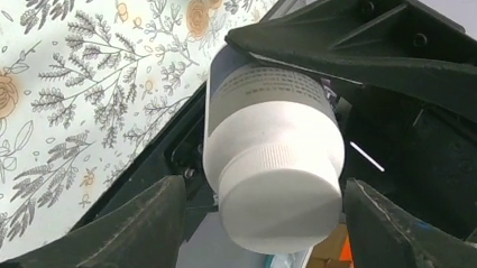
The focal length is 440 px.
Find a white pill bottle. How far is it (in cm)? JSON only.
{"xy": [273, 154], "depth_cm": 13.1}
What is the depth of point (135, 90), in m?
0.36
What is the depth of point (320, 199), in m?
0.13
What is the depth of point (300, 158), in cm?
13.2
